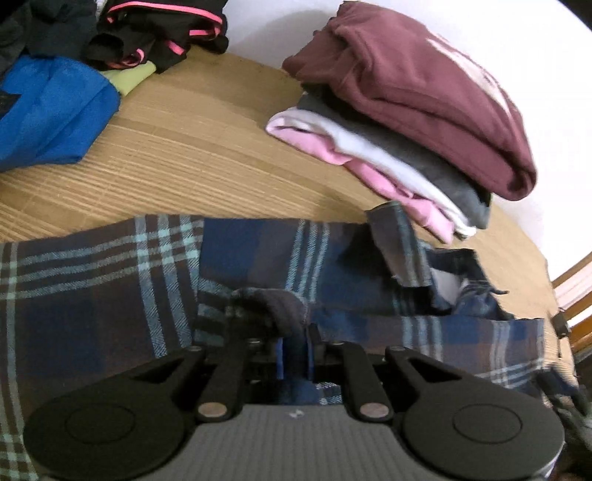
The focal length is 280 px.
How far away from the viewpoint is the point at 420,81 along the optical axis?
211mm

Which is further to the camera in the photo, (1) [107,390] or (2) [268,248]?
(2) [268,248]

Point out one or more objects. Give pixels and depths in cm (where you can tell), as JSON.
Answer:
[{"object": "crumpled bright blue cloth", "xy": [48, 114]}, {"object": "woven bamboo mat", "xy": [192, 159], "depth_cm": 22.4}, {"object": "maroon sweatshirt", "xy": [410, 89], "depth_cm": 21.2}]

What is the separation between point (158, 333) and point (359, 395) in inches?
4.78

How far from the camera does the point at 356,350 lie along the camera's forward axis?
94mm

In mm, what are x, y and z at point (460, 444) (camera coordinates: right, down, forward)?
(35, 39, 42)

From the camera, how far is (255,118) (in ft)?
1.003

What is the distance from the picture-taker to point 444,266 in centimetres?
28.1

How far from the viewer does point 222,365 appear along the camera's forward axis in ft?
0.264

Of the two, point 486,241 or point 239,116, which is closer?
point 239,116

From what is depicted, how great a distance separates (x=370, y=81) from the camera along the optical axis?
0.212 m

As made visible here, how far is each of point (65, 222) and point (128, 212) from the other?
4.9 centimetres

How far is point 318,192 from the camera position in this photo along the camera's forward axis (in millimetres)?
275

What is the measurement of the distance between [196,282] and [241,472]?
142mm

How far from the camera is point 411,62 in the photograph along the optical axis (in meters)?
0.216

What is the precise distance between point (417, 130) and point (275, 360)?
261 millimetres

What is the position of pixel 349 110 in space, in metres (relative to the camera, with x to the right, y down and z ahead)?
(0.058, -0.164, 0.273)

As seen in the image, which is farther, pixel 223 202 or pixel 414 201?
pixel 414 201
